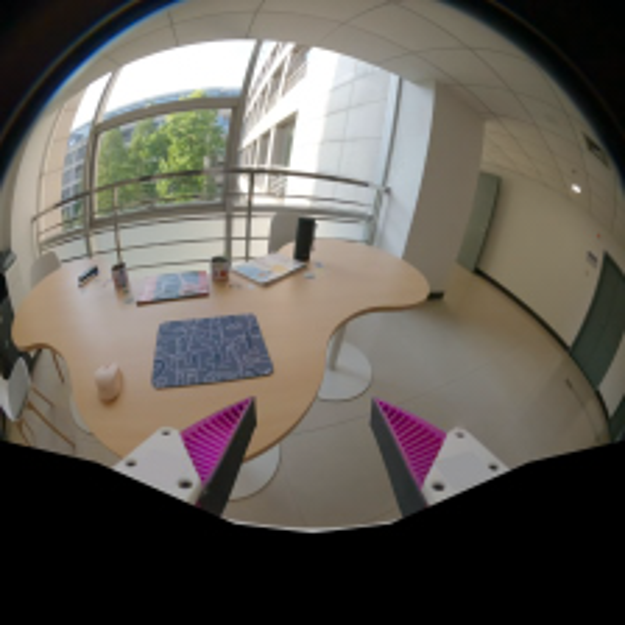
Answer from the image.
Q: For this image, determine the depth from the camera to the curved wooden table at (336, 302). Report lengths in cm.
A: 88
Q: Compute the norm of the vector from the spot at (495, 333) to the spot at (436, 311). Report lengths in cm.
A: 88
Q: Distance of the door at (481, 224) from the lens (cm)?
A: 382
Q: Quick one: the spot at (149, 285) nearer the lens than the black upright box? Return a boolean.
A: true
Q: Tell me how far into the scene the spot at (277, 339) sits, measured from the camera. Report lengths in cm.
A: 67
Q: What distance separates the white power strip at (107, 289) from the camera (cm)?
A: not in the image
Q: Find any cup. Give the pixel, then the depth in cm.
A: (219, 269), 85 centimeters
